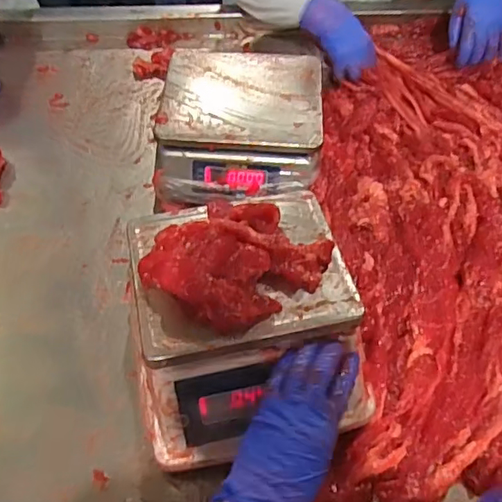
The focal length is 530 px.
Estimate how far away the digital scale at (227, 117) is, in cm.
77.9
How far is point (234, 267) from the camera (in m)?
0.48
